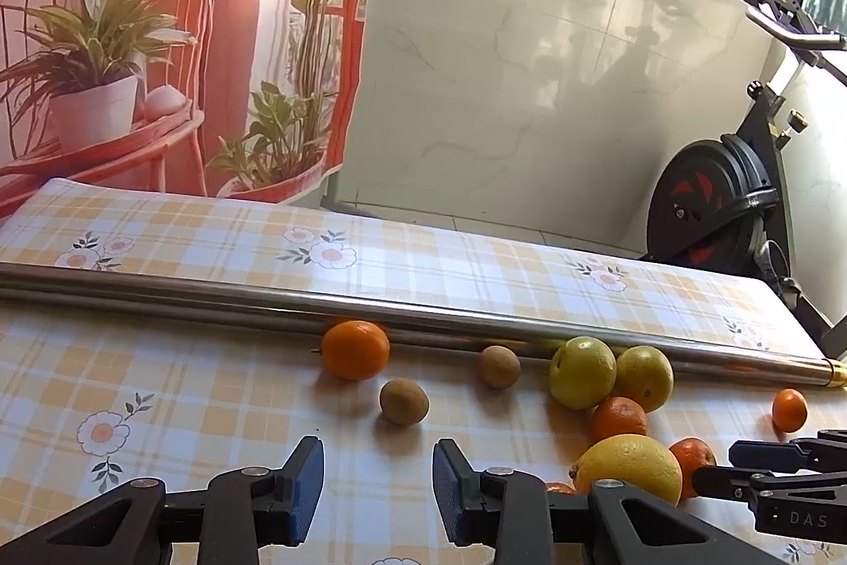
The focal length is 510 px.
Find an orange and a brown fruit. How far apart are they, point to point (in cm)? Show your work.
Orange: pixel (356, 350), depth: about 29.1 cm
Brown fruit: pixel (403, 402), depth: about 27.7 cm
Difference in the image plane: about 3.9 cm
Depth difference = 29.1 - 27.7 = 1.4 cm
Distance = sqrt(difference in the image plane^2 + depth difference^2) = sqrt(3.9^2 + 1.4^2) = 4.1 cm
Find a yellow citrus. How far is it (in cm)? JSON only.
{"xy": [630, 468], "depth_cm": 22.5}
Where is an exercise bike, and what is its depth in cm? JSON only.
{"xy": [714, 199], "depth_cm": 105.0}
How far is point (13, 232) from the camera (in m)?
0.367
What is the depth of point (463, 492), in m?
0.105
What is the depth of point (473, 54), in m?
1.174
